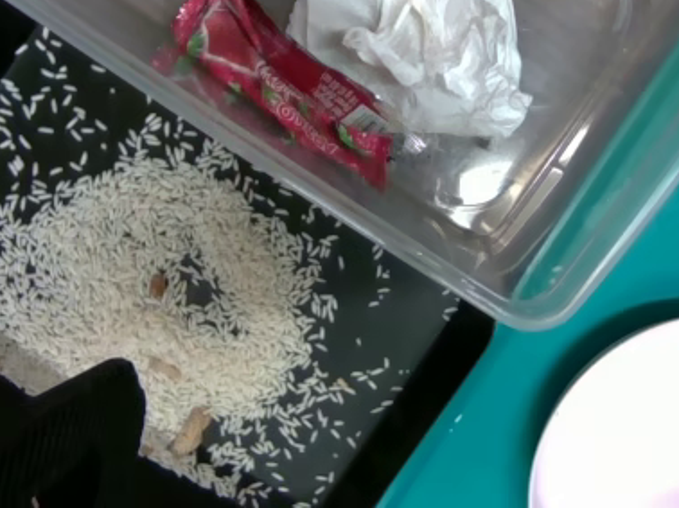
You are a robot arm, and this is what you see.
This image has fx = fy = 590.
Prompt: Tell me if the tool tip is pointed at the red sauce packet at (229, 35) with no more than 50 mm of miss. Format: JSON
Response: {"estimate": false}

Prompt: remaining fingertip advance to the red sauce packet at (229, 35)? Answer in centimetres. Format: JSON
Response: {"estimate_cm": 18.3}

